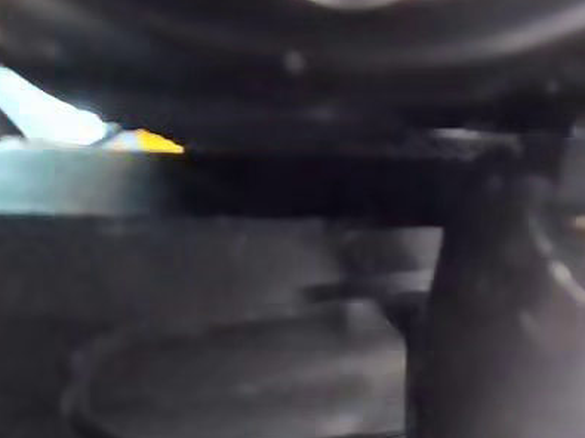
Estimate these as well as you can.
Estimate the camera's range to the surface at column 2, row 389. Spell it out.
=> Seventy millimetres
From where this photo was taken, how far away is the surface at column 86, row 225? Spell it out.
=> Sixty-seven millimetres
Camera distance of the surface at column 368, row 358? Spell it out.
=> Seventy millimetres
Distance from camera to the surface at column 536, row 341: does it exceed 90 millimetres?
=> No
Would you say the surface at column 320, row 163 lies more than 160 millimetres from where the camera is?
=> No
